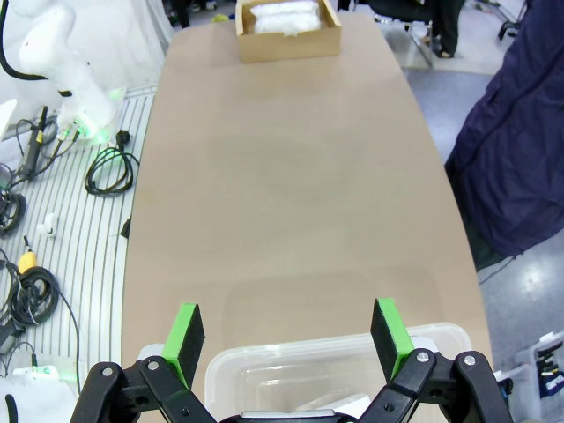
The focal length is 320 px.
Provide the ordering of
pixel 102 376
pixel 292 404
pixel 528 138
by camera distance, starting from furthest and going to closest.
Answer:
pixel 528 138
pixel 292 404
pixel 102 376

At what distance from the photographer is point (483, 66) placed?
203.4 cm

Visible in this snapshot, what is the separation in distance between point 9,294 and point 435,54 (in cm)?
279.2

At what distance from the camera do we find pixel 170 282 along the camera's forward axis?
49.6 cm

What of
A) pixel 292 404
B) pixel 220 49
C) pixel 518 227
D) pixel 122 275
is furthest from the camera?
pixel 220 49

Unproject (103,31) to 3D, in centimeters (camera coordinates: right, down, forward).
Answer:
(-105.7, -110.4, 145.9)

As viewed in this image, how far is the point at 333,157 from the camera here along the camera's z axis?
1.916 ft

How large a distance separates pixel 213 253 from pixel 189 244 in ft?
0.151

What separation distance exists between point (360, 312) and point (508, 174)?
39.6 centimetres

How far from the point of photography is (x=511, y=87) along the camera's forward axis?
0.460m

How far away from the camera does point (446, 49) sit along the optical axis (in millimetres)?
2011

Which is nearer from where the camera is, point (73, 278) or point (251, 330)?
point (251, 330)

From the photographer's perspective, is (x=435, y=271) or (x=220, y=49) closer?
(x=435, y=271)

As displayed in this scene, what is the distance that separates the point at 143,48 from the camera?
1661 millimetres

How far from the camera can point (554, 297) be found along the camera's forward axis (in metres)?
1.239

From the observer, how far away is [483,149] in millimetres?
570

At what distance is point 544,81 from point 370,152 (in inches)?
14.42

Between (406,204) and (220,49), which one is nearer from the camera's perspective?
(406,204)

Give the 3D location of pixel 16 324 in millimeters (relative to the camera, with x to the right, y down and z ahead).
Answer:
(-648, 259, 555)

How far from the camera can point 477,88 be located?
1.913m

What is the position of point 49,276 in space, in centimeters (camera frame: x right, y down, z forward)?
(-55.8, 13.9, 61.9)

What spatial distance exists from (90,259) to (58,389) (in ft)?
1.036

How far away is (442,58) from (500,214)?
82.42 inches
